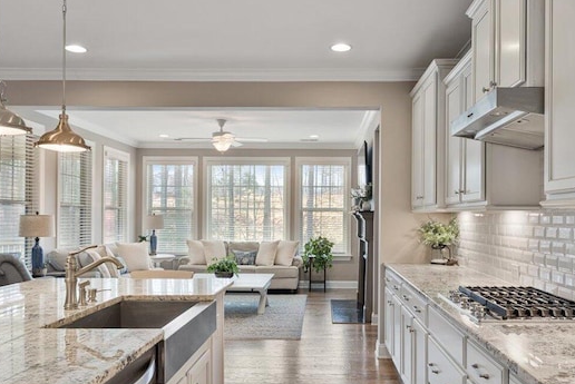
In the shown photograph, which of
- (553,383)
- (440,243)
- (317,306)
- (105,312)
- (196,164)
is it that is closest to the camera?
(553,383)

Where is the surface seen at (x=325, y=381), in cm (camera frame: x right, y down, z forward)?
(32, 156, 383)

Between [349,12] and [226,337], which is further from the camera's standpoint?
[226,337]

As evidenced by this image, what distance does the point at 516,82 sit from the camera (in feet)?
6.73

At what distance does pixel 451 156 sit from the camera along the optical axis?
3371mm

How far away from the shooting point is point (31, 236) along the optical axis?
17.9 ft

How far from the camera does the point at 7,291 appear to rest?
2633 mm

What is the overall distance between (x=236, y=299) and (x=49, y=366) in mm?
6210

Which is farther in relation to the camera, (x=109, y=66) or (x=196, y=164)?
(x=196, y=164)

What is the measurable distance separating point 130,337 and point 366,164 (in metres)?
5.59

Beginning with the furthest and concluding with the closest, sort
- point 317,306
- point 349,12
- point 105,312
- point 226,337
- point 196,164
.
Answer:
point 196,164
point 317,306
point 226,337
point 349,12
point 105,312

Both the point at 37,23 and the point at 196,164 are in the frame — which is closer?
the point at 37,23

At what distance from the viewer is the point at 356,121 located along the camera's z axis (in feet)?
22.7

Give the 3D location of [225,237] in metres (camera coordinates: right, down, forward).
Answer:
(-1.20, 0.90, 9.28)

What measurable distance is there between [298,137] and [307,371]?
16.8 ft

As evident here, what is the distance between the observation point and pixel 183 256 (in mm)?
9172

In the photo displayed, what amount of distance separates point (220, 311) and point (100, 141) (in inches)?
237

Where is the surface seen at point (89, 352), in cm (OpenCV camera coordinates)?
(-59, 48, 142)

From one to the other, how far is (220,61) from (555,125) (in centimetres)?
310

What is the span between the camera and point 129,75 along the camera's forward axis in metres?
4.57

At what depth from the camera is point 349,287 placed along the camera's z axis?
29.0ft

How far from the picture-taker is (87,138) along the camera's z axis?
295 inches

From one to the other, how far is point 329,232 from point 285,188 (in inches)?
47.2
